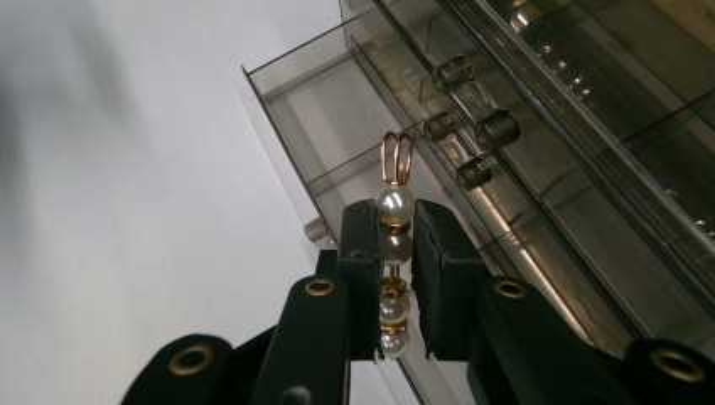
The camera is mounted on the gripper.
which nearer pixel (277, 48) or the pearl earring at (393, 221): the pearl earring at (393, 221)
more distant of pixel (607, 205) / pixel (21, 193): pixel (21, 193)
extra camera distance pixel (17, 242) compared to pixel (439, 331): 14.0 centimeters
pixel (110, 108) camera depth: 24.2 centimeters
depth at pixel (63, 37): 26.8 centimeters
